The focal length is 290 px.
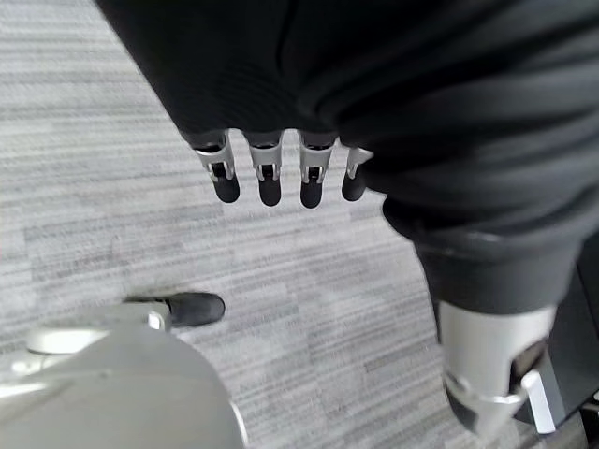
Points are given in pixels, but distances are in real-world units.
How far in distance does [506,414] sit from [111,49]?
84.0cm

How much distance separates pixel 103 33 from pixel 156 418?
77.8 centimetres

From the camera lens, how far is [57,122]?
554 mm

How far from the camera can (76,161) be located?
0.55m

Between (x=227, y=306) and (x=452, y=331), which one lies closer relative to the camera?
(x=452, y=331)

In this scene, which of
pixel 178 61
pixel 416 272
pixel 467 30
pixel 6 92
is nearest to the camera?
pixel 467 30

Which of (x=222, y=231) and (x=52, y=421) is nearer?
(x=52, y=421)

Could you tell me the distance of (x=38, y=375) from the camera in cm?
20.6

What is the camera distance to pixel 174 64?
68mm

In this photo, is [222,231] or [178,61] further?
[222,231]

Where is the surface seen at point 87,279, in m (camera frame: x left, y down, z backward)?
(0.395, 0.067, -0.529)

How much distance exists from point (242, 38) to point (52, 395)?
0.24 metres

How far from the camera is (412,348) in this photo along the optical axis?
766mm

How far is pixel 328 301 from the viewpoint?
69.4cm

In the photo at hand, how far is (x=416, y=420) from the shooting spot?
73.4cm

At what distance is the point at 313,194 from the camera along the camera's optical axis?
193 millimetres

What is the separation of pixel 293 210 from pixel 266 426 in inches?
18.27

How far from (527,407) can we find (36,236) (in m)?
1.09

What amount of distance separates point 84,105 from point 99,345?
0.56 meters

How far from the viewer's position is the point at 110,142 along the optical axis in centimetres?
58.2

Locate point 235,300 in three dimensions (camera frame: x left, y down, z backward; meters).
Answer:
(0.149, 0.124, -0.614)

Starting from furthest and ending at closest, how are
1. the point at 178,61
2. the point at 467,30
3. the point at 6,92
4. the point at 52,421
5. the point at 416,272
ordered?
the point at 416,272 → the point at 6,92 → the point at 52,421 → the point at 178,61 → the point at 467,30

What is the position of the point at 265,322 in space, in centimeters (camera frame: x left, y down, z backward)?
(8.8, 17.3, -62.9)
